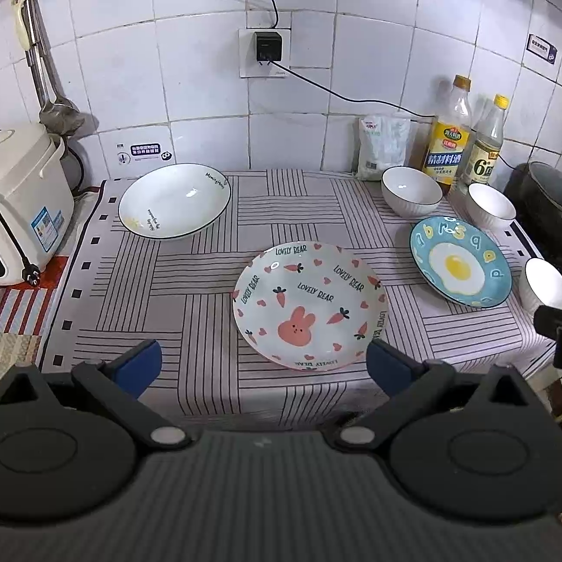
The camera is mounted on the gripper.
<question>Which side of the white bag at [382, 133] would you tap to send it toward the middle of the picture, right or left?</question>
<answer>right</answer>
<question>Would a gripper nudging the white bag at [382, 133] straight to the image's closest side edge push it left or right?</question>
<answer>right</answer>
